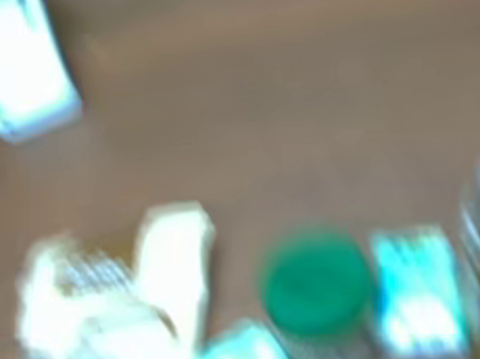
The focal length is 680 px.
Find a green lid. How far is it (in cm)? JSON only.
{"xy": [320, 289], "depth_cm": 38.5}
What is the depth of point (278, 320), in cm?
38.3
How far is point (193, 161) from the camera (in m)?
0.580
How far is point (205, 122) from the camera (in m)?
0.607
